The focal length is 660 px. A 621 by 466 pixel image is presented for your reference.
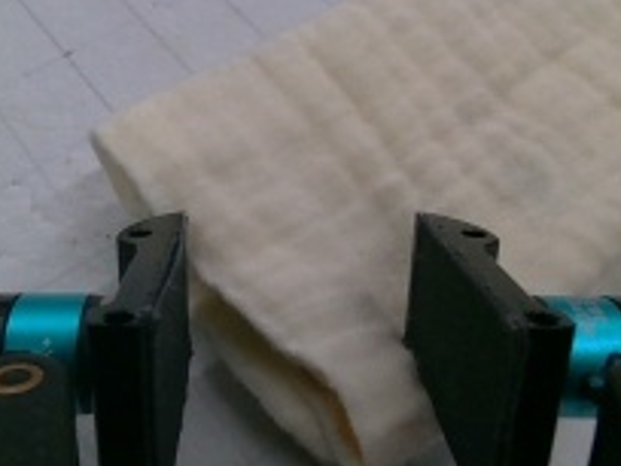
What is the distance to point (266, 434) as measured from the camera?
10.8 centimetres

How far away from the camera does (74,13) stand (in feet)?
0.493

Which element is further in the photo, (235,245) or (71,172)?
(71,172)

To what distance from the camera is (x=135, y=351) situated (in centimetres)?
6.7

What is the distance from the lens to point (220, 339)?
96mm

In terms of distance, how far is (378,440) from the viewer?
8.7cm

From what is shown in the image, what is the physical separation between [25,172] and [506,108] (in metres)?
0.093

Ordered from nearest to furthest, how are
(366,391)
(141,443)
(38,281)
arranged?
(141,443) → (366,391) → (38,281)

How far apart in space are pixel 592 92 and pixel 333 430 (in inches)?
3.24

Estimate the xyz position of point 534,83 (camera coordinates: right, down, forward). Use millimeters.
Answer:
(42, -28, 130)

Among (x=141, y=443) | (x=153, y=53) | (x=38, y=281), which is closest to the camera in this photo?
(x=141, y=443)

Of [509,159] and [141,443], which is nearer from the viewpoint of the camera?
[141,443]

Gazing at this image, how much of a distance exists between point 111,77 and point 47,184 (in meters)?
0.030

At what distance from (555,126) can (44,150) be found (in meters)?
0.098

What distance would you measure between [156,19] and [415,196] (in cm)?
8.1

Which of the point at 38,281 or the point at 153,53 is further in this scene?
the point at 153,53

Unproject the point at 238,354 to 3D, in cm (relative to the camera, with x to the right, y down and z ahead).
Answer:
(-1.0, 1.8, 9.5)

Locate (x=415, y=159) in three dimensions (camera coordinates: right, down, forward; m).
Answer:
(0.017, -0.012, 0.114)

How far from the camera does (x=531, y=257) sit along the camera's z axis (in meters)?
0.106

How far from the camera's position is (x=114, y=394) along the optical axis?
0.220ft

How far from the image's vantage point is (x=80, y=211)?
124 millimetres

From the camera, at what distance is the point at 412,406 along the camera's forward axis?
0.293 ft

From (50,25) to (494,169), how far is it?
10.3 centimetres
